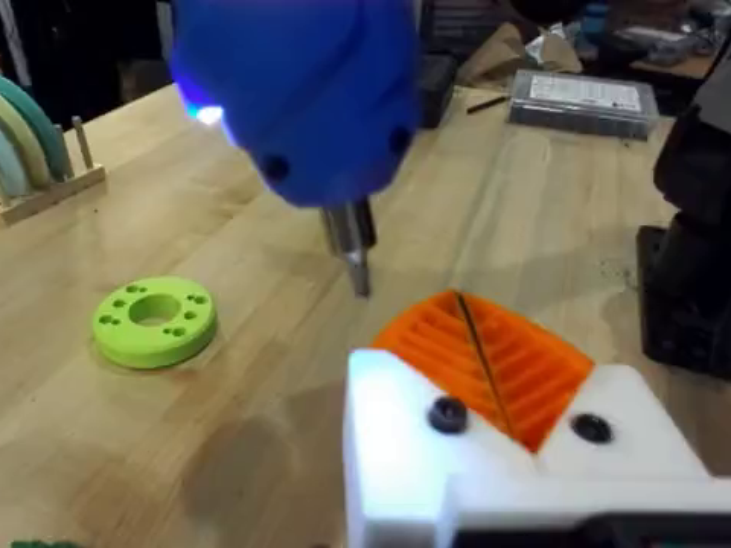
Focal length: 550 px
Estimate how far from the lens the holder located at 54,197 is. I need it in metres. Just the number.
0.557

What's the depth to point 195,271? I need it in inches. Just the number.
18.9

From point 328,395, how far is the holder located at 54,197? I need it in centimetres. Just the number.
38.5

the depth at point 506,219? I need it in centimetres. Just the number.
59.3

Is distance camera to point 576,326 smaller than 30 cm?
No

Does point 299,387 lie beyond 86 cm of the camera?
No

